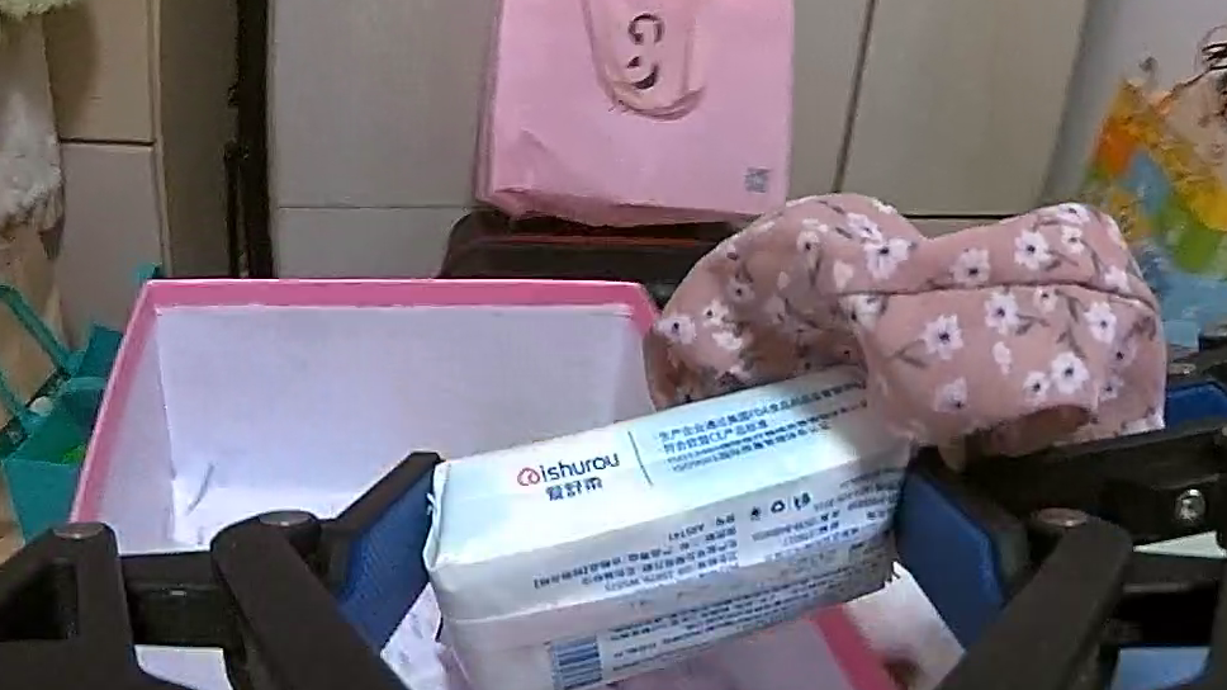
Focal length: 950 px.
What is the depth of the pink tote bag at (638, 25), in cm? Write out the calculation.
Real size ~ 31.5 cm
Opposite edges: (498, 17), (793, 34)
Size in the image = sqrt((793 - 498)**2 + (34 - 17)**2) = 295 px
Distance from the camera = focal length * real size / size in the image = 950 * 31.5 / 295 = 101.4 cm
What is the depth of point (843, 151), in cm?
120.2
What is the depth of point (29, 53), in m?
0.92
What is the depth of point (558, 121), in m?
0.95
